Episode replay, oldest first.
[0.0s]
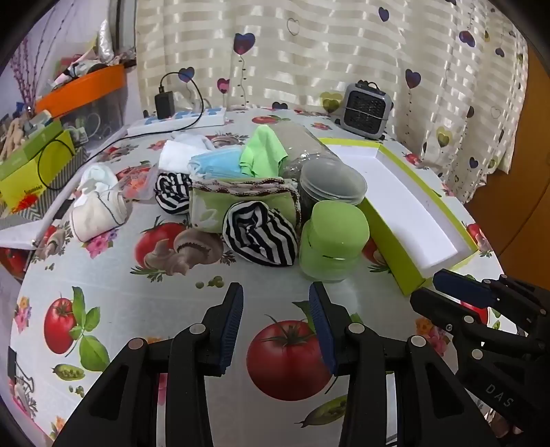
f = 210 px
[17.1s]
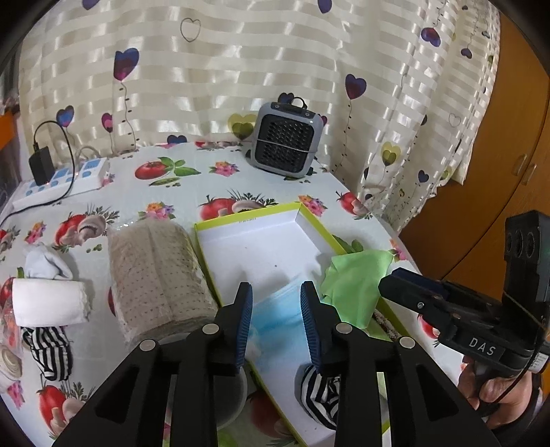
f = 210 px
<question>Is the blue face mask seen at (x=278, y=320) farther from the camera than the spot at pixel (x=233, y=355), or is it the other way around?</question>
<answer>the blue face mask seen at (x=278, y=320)</answer>
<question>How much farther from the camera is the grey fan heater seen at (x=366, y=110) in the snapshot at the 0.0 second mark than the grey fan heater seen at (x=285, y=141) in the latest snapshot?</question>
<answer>2.8 inches</answer>
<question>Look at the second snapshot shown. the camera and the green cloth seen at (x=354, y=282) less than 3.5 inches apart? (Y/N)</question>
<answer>N</answer>
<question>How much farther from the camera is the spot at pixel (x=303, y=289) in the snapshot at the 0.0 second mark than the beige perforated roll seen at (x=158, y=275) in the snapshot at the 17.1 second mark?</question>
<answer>1.9 inches</answer>
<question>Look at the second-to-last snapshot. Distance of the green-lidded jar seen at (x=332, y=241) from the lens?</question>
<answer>5.8 inches</answer>
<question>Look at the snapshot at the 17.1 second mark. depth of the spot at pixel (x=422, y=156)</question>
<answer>24.5 inches</answer>
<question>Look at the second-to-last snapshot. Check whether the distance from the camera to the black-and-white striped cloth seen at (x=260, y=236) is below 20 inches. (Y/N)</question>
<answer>Y</answer>
